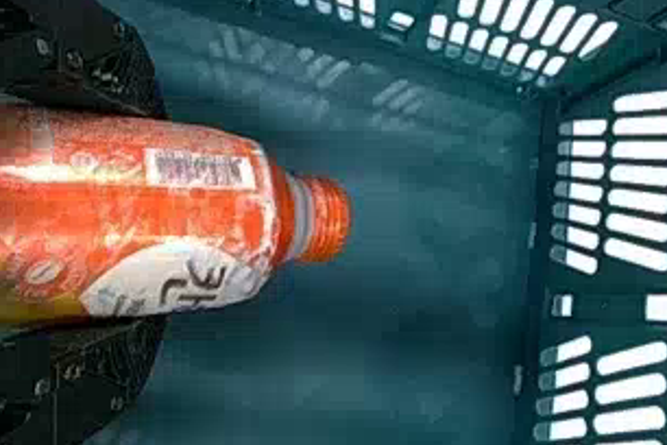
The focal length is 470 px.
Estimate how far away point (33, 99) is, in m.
0.143
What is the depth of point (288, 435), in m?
0.248
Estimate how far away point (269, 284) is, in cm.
25.9
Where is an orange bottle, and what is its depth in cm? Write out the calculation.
Location: (136, 217)
Opposite edges: (142, 313), (160, 122)
Size in pixels = sqrt((160 - 142)**2 + (313 - 122)**2) = 192 px
True size ~ 6.4 cm
Distance from the camera = focal length * true size / size in pixels = 470 * 6.4 / 192 = 15.7 cm
